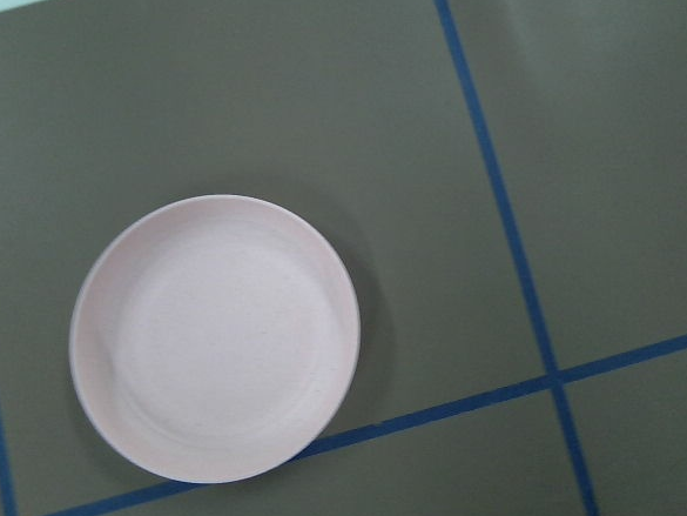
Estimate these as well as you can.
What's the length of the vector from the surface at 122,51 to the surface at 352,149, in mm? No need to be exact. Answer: 206 mm
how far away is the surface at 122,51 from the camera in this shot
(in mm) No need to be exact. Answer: 447 mm
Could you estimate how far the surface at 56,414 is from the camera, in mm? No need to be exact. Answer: 402 mm
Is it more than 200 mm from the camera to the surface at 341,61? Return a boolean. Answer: True
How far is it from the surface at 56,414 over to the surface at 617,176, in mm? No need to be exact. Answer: 467 mm
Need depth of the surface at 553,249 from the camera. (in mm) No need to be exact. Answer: 423 mm
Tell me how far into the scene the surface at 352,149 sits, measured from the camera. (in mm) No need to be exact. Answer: 434 mm
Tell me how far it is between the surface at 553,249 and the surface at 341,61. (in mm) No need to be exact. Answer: 226 mm
